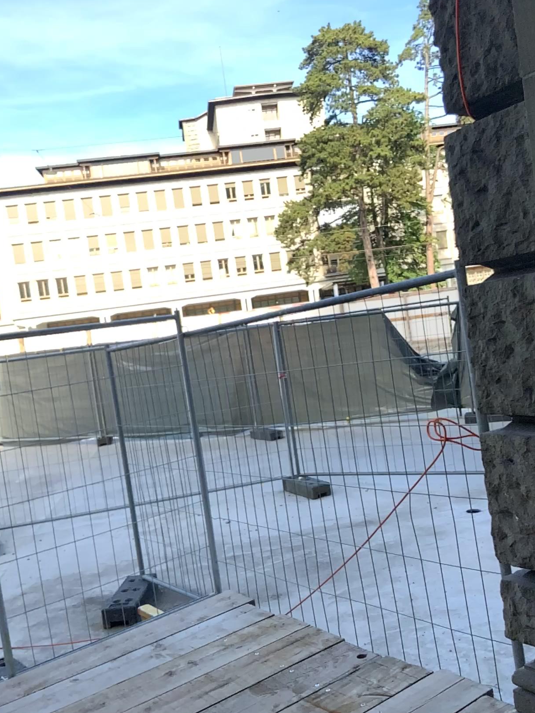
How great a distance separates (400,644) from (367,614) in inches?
16.7

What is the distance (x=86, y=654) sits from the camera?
146 inches

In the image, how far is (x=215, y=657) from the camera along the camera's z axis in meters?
3.44

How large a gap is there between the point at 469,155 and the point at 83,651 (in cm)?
314

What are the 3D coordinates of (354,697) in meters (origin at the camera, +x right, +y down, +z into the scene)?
(0.36, 1.40, 2.89)

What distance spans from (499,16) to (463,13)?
21 cm

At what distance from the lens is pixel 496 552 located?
2354mm

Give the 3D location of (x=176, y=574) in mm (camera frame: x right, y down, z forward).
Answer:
(-646, 1544, 4990)

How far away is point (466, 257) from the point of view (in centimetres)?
235

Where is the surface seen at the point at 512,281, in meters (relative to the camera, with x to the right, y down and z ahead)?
(0.76, -0.23, 2.19)

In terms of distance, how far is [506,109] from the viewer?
215 cm

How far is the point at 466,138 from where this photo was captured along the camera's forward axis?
7.37 feet

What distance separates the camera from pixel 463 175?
226cm

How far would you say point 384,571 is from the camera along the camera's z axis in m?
4.85

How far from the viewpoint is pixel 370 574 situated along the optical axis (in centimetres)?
484
